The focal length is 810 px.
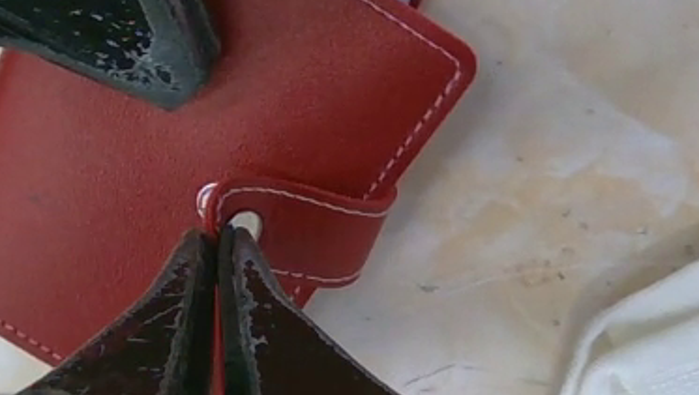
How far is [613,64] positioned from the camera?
0.521ft

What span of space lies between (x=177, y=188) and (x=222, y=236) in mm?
20

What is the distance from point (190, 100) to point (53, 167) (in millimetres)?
34

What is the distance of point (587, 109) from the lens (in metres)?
0.16

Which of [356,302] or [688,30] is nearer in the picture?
[688,30]

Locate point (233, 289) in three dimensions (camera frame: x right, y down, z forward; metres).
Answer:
(-0.016, 0.012, 0.110)

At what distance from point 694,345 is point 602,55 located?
0.06m

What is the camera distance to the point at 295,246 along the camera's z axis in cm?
15.5

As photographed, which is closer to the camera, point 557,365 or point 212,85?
point 212,85

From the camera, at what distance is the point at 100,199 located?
154 mm

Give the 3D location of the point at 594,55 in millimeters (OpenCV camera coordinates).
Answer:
(46, -27, 158)

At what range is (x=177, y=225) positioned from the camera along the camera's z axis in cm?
15.5

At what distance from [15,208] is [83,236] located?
0.049 feet

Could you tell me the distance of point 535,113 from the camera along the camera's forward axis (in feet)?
0.54

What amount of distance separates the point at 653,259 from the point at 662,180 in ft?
0.06

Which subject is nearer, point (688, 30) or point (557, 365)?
point (688, 30)

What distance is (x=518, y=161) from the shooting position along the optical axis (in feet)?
0.55

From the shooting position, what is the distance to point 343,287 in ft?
0.59

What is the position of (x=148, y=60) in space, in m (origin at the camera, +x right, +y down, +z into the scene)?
(-0.033, -0.023, 0.131)

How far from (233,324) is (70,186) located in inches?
2.79

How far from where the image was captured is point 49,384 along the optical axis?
0.08m
